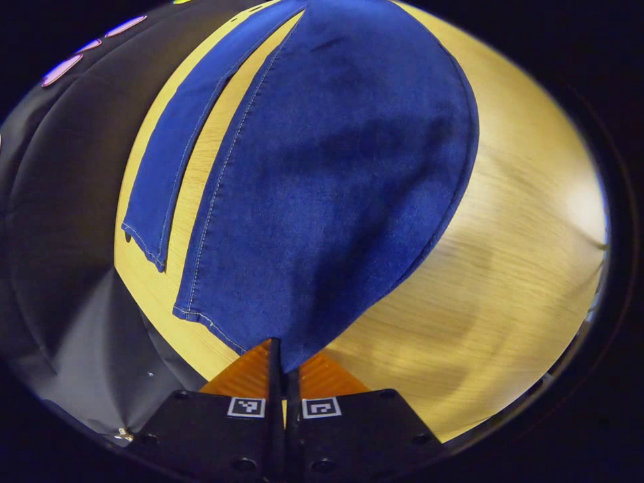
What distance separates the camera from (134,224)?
0.815 ft

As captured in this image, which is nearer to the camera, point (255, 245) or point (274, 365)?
point (274, 365)

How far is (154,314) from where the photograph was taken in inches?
9.08

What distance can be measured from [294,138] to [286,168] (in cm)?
2.5

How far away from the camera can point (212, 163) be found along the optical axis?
0.567 ft

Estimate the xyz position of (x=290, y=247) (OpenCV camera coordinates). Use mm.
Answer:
(-19, 4, 129)

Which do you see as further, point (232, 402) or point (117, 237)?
point (117, 237)

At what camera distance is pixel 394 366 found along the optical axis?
10.6cm

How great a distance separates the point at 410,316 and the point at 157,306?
310 millimetres

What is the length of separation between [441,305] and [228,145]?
202mm

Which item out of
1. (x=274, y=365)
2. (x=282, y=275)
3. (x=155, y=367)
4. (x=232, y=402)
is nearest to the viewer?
(x=232, y=402)

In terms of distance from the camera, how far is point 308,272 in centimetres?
12.3

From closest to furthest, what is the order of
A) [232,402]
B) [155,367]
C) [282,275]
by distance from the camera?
[232,402]
[282,275]
[155,367]

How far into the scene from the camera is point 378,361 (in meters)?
0.110

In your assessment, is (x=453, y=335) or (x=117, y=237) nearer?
(x=453, y=335)

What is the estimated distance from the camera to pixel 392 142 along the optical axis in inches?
3.92

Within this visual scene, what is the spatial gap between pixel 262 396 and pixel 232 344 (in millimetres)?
110

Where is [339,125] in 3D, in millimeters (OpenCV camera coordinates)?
(14, -79, 113)

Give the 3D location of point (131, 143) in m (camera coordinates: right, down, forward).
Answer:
(-0.407, -0.260, 0.286)

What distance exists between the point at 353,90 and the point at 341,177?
0.071 meters

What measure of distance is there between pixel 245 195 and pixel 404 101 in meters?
0.130

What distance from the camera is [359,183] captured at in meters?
0.111

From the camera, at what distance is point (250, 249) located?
0.144m
